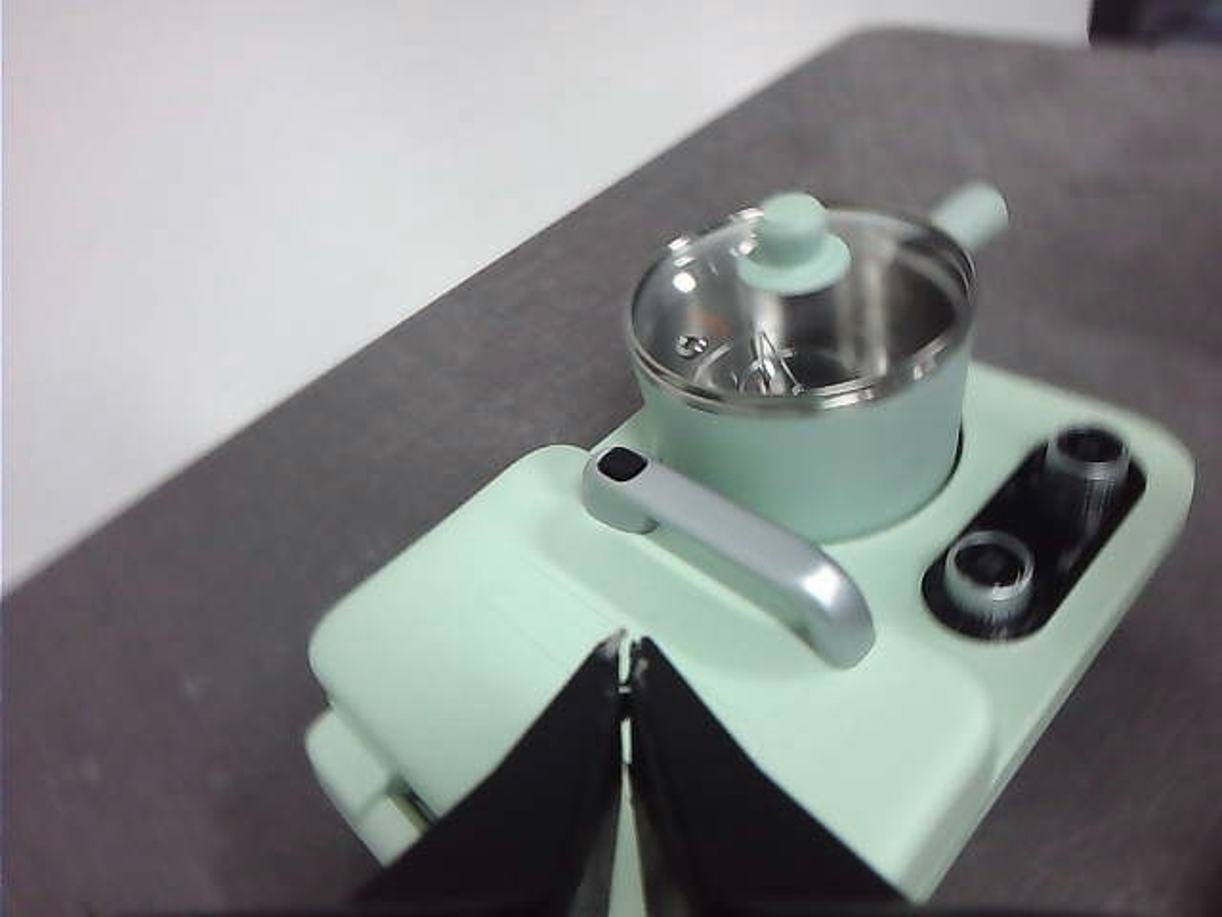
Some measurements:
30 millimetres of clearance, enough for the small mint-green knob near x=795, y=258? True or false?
false
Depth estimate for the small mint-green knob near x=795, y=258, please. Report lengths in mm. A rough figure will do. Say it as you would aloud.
three hundred seventy-four millimetres
